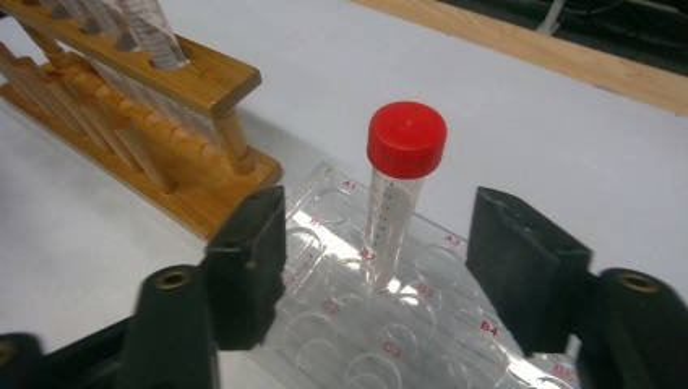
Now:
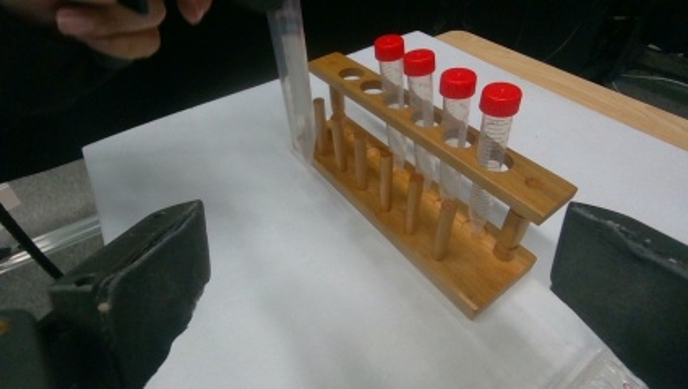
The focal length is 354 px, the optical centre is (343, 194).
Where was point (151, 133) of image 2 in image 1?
out of view
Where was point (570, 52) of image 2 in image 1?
out of view
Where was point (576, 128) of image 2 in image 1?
[343, 25]
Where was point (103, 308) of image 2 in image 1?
on the gripper
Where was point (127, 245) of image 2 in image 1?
on the gripper
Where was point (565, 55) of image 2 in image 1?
out of view
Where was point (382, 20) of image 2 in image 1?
out of view
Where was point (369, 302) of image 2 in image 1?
[95, 262]
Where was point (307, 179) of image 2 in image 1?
[24, 138]
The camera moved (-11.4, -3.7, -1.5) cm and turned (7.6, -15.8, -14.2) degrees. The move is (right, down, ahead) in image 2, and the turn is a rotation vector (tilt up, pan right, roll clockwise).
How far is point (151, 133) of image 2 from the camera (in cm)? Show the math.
Same point in image 1: out of view, so can't triangulate
Depth ≈ 41.2 cm
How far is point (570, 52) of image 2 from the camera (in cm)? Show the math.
Same point in image 1: out of view, so can't triangulate
Depth ≈ 132.5 cm
